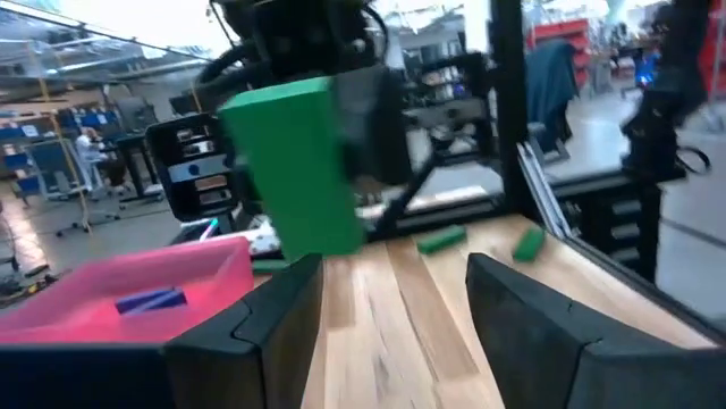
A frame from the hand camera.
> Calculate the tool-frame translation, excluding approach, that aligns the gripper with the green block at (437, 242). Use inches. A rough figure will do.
Right: 4 in, down: 7 in.
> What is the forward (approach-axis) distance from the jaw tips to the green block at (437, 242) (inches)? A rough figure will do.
Approx. 15 in.
